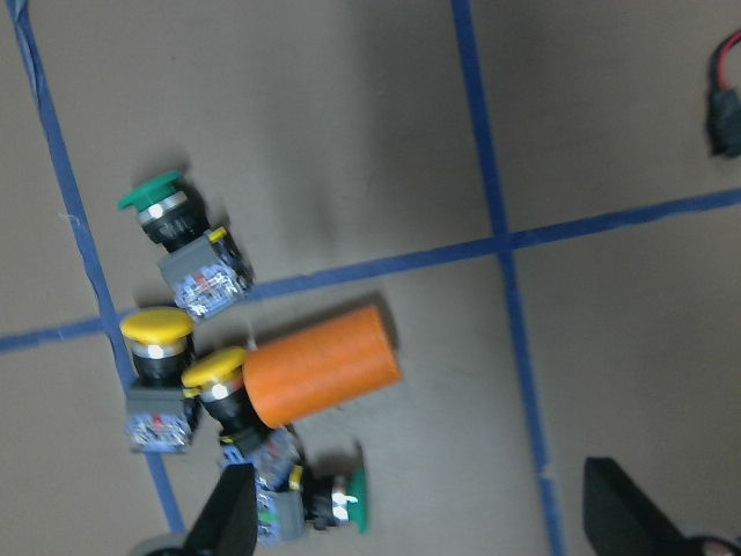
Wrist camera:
[INFO] claw tip to the yellow button at column 158, row 324 distance (centimetres): 19.0
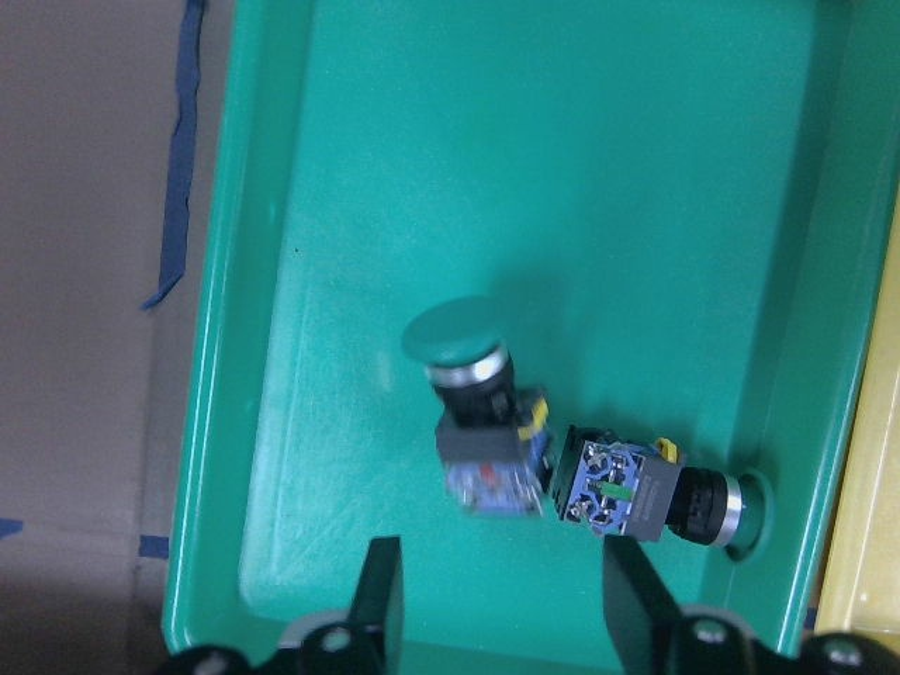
[INFO] claw tip to the green-capped button distance (centimetres): 9.3
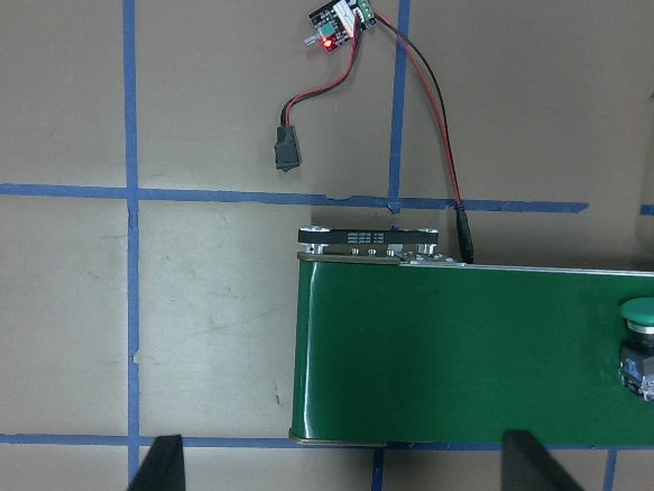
[INFO] claw tip to the green-capped button at column 637, row 310 distance (centimetres): 36.7
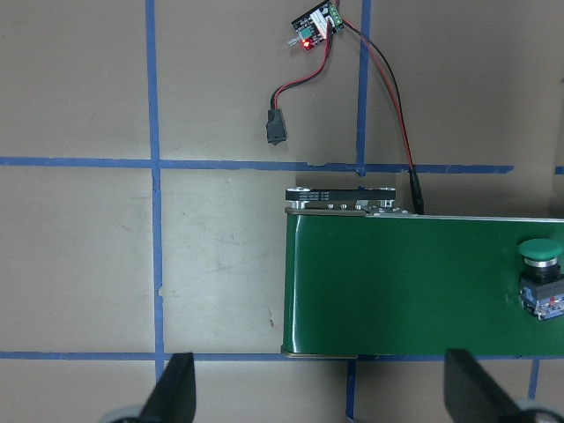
[INFO] claw tip to the green-capped button distance (centimetres): 35.9
